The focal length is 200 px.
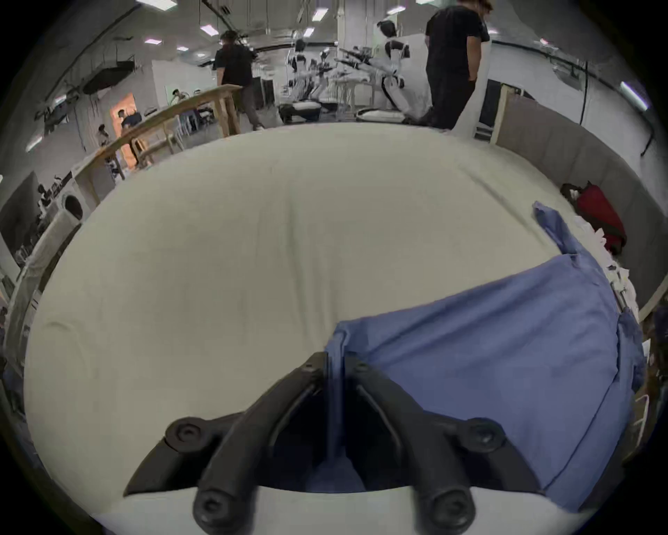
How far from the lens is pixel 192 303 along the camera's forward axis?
0.13m

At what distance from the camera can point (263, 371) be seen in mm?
103

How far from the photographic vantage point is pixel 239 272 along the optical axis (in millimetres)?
145

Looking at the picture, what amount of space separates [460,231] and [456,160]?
0.934 ft

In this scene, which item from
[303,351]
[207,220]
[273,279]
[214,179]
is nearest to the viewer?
[303,351]

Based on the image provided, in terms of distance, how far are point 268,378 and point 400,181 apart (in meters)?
0.27

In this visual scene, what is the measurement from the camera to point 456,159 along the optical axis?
352 millimetres

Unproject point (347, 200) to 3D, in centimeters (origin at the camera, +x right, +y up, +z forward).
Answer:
(1.4, 7.5, 20.8)

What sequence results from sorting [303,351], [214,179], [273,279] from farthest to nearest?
1. [214,179]
2. [273,279]
3. [303,351]

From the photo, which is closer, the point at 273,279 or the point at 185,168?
the point at 273,279

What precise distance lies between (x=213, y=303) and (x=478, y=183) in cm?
43.2

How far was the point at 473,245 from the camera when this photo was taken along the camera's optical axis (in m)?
0.18

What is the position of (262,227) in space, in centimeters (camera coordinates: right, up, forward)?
(-6.9, 3.9, 17.8)

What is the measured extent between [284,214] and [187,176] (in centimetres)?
25.1

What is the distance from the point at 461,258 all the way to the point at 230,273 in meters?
0.20

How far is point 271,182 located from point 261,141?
0.731 ft

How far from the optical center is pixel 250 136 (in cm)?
39.7

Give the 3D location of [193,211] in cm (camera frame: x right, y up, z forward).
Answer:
(-17.3, 6.9, 19.7)

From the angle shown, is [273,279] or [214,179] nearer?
[273,279]

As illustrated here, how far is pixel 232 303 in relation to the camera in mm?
129

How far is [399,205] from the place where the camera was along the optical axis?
0.680 ft

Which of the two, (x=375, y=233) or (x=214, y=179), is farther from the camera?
(x=214, y=179)

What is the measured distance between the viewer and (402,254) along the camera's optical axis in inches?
6.40
